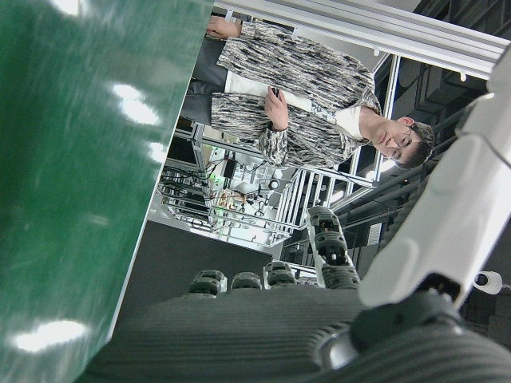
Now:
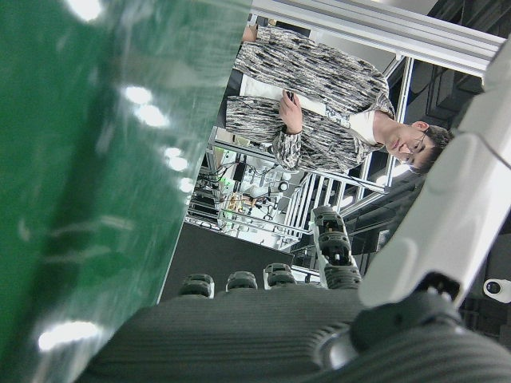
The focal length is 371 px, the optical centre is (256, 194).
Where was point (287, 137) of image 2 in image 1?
[273, 134]
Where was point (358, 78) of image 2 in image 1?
[344, 74]
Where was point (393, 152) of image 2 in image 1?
[379, 146]
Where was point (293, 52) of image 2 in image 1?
[278, 47]
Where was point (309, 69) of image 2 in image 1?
[294, 65]
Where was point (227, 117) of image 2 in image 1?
[213, 114]
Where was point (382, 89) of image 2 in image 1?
[368, 85]
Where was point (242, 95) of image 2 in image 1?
[227, 91]
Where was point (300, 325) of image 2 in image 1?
on the gripper
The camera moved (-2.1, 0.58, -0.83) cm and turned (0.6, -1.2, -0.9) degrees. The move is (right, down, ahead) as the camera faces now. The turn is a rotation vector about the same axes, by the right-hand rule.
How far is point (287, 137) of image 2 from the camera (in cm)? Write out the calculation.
In image 1: (273, 134)
Lens distortion: small
Corrected for the turn = (273, 134) rotated by (-0.6, 1.2, 0.9) degrees = (282, 138)
Disparity in x = 282 - 287 = -5 px, too small to triangulate
Estimated depth ~ 154.7 cm
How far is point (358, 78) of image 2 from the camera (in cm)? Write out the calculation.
In image 1: (344, 74)
Lens distortion: small
Corrected for the turn = (344, 74) rotated by (-0.6, 1.2, 0.9) degrees = (354, 79)
Disparity in x = 354 - 358 = -4 px, too small to triangulate
Estimated depth ~ 152.3 cm
